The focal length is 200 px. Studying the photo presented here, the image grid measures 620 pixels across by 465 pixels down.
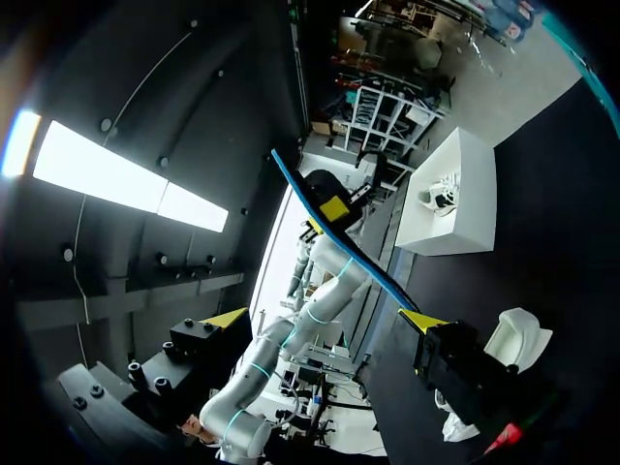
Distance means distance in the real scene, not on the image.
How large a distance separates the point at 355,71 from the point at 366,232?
2507 millimetres

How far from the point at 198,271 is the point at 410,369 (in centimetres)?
373.2

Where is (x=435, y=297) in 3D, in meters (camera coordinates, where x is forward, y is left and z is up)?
(0.566, -0.357, -0.191)

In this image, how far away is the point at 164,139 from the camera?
64.95 inches

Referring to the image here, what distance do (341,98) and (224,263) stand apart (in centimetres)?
424.4

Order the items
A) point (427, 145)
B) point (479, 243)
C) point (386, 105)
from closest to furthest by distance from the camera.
point (479, 243) → point (427, 145) → point (386, 105)

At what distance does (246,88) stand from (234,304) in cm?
492.9

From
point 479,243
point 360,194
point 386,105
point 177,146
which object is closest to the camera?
point 360,194

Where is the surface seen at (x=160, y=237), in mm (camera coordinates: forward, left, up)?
(2171, 2300, 8)

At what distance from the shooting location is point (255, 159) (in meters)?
4.213

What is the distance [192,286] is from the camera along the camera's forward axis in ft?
8.796

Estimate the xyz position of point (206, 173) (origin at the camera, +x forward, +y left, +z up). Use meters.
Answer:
(2.829, 1.936, 1.062)

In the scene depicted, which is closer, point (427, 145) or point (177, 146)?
point (177, 146)

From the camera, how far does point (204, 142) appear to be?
2.454 m

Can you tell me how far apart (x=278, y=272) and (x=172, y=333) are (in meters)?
4.980

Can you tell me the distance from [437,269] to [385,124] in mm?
4129

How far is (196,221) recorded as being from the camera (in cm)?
177.6

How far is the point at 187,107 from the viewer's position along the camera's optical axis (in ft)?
5.743

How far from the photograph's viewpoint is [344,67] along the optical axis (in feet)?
7.660

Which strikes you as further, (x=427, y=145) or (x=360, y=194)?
(x=427, y=145)

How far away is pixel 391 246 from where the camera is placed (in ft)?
4.127

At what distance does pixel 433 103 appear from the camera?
7.340ft

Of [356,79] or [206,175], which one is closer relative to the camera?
[356,79]
